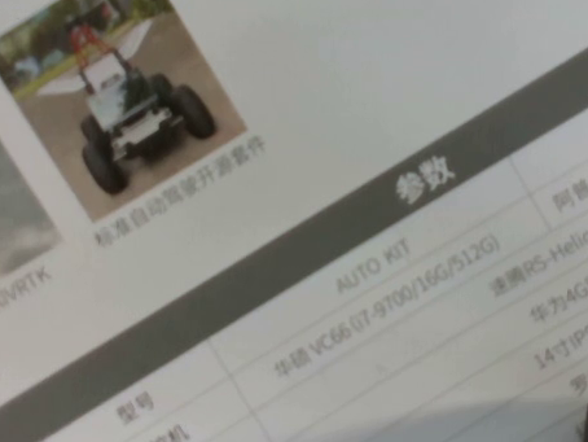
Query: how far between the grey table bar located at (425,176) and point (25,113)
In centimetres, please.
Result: Approx. 5.9 centimetres.
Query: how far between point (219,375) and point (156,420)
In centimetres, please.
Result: Approx. 1.1 centimetres.
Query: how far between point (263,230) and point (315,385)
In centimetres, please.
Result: Approx. 2.4 centimetres.
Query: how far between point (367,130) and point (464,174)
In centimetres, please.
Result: Approx. 1.6 centimetres.
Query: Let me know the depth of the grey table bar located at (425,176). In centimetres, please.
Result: Approx. 11.3 centimetres.
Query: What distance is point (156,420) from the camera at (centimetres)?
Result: Approx. 11.3 centimetres.
